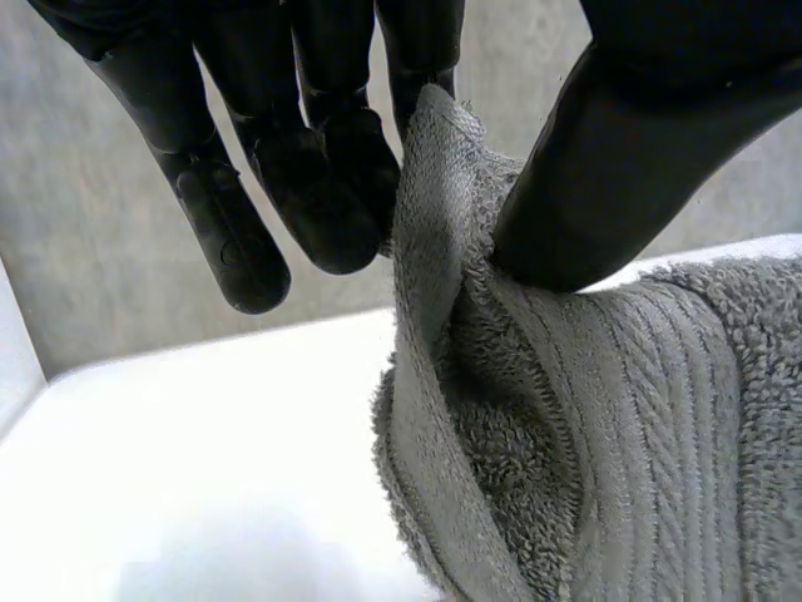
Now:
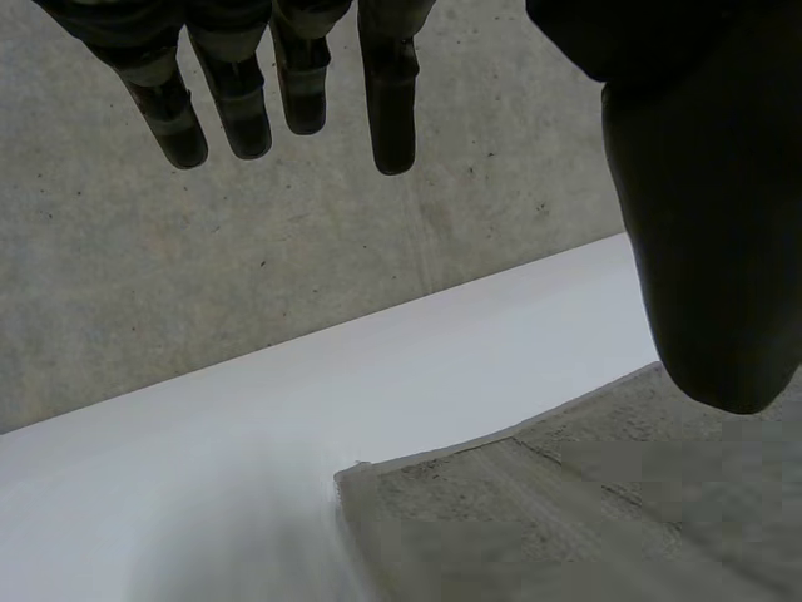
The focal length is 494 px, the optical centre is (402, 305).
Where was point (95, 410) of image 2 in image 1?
[171, 356]
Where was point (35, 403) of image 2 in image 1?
[123, 341]
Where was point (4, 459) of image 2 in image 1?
[100, 389]
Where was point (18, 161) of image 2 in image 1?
[130, 133]
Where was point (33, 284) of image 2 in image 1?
[131, 241]
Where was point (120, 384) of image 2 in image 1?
[192, 335]
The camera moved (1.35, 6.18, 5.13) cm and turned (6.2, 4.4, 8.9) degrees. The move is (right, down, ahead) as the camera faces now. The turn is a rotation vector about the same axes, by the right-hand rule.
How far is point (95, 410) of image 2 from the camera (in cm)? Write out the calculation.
Match in image 1: (171, 356)
Lens distortion: small
Corrected for the turn = (171, 356) rotated by (-6.2, -4.4, -8.9) degrees = (133, 455)
Disparity in y = 455 - 410 = 45 px
Pixels from centre = 455 - 305 = 150 px
Depth = (focal length · move down - pixels from centre · move ahead) / disparity = (494 · 6.18 - 150 · 5.13) / 45 = (3052.92 - 769.5) / 45 = 2283.42 / 45 = 50.7 cm
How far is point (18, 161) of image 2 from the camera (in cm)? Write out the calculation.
Match in image 1: (130, 133)
Lens distortion: small
Corrected for the turn = (130, 133) rotated by (-6.2, -4.4, -8.9) degrees = (67, 231)
Disparity in y = 231 - 161 = 70 px
Pixels from centre = 231 - 305 = -74 px
Depth = (focal length · move down - pixels from centre · move ahead) / disparity = (494 · 6.18 - (-74) · 5.13) / 70 = (3052.92 - (-379.62)) / 70 = 3432.54 / 70 = 49.0 cm
